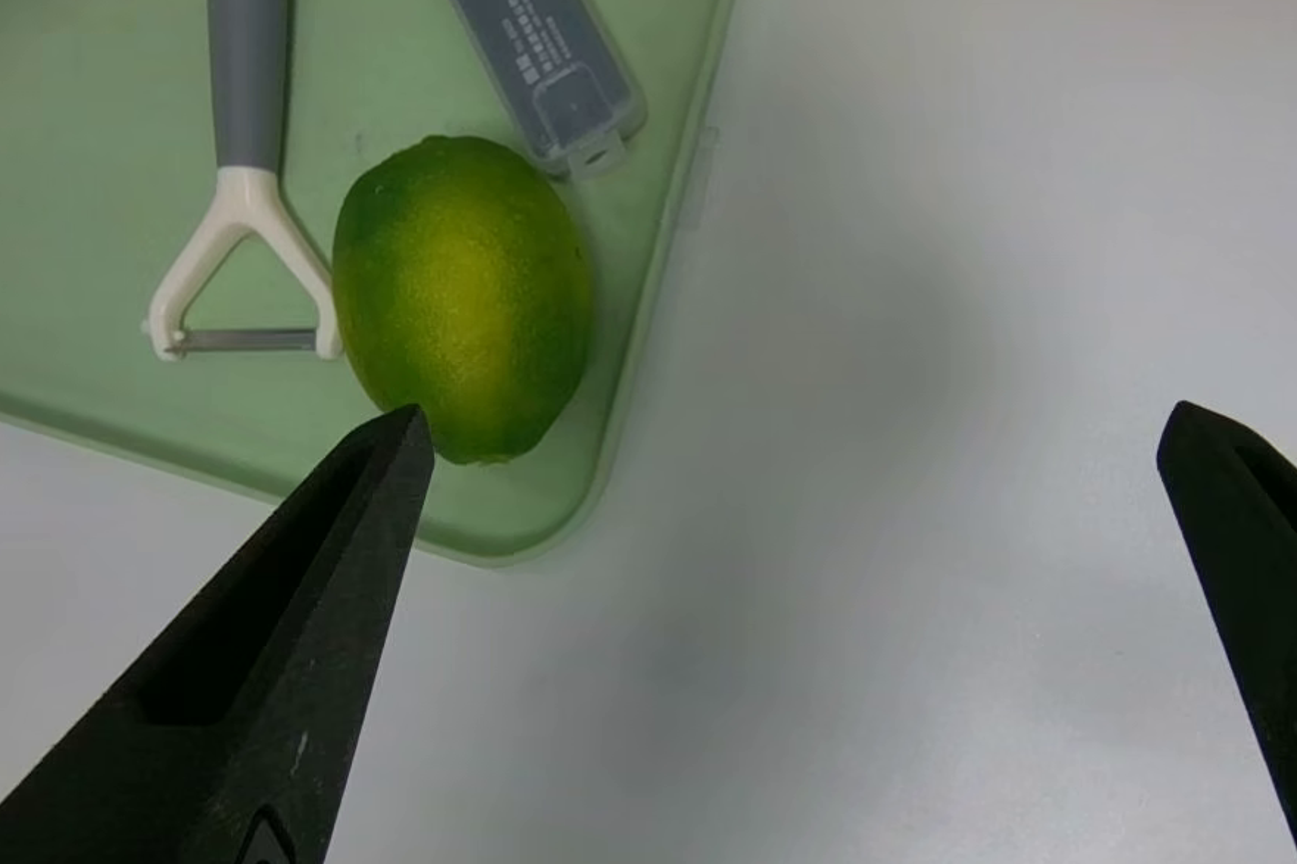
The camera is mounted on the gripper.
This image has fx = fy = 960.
### If this photo were printed mirror-reversed across a two-page spread, which page would the peeler be on, left or right?
Right.

### If the peeler slid steadily leftward across the picture while the fruit at <463, 273> stayed put, would their side-to-side gap shrink at first?
No.

